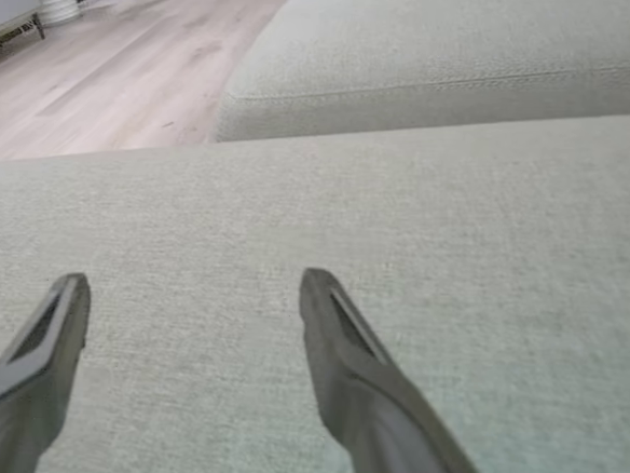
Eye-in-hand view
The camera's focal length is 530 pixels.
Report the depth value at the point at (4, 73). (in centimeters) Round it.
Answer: The depth is 216 centimeters.
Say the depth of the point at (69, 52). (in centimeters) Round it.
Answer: Maybe 231 centimeters.
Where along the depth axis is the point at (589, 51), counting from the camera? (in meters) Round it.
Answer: Approximately 0.49 meters.
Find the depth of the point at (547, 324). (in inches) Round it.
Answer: 7 inches or so.
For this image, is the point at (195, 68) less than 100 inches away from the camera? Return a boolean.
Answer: True
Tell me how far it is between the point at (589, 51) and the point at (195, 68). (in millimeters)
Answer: Straight line: 1464 millimeters.
